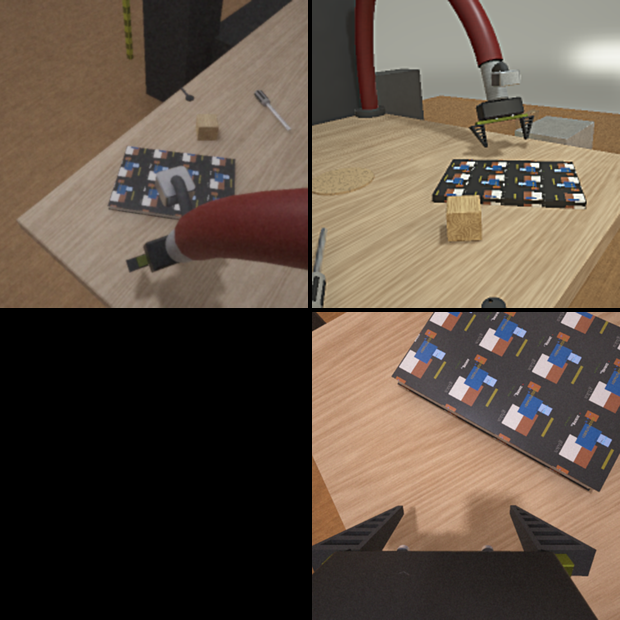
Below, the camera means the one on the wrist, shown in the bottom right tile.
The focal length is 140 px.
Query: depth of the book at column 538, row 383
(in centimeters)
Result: roughly 12.1 cm
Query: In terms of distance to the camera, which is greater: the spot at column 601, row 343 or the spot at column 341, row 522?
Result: the spot at column 341, row 522
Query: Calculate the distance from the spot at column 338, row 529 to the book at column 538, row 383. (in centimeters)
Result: roughly 149.4 cm
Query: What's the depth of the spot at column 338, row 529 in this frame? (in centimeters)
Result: roughly 106.9 cm
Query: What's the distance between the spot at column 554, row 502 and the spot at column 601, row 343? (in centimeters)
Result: roughly 14.3 cm
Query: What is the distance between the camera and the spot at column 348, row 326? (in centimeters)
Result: roughly 14.8 cm
